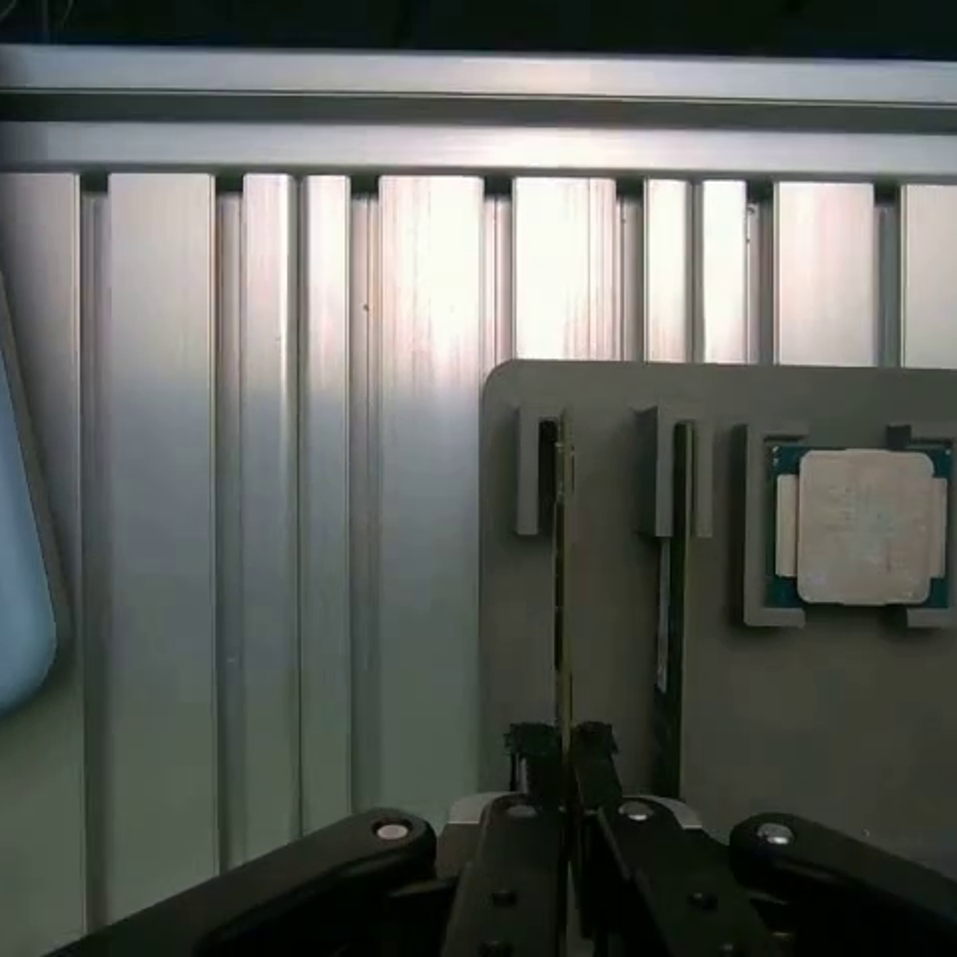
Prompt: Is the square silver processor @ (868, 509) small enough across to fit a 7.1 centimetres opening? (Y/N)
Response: Y

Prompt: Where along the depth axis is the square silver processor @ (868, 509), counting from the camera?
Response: about 0.218 metres

